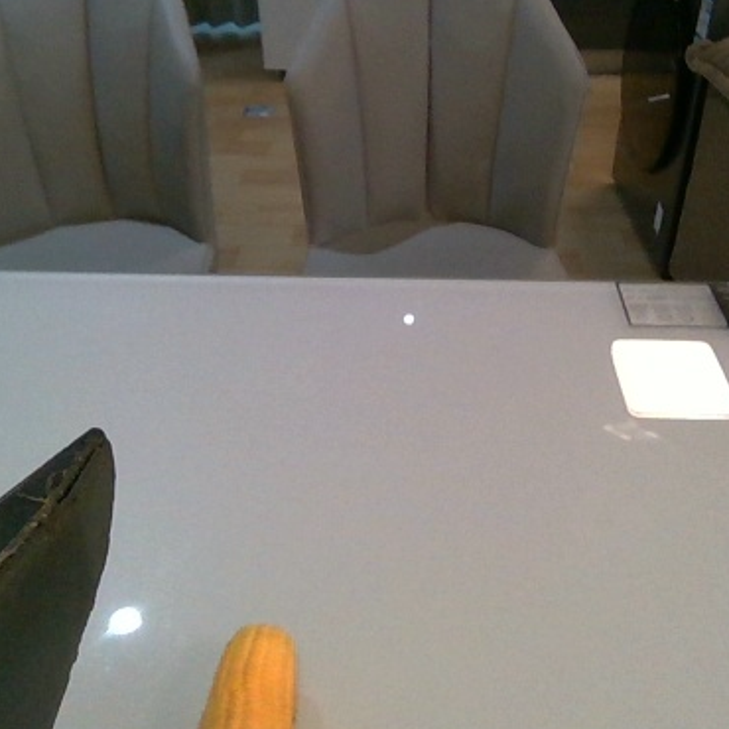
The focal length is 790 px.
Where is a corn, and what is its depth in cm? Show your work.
Position in the image: (249, 712)
Endpoints: (212, 686), (294, 690)
Apparent size = sqrt((294 - 212)**2 + (690 - 686)**2) = 82 px
Physical size ~ 4.0 cm
Distance from the camera = focal length * physical size / apparent size = 790 * 4.0 / 82 = 38.5 cm
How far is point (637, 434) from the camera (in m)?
0.606
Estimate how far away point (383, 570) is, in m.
0.499
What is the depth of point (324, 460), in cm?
58.6
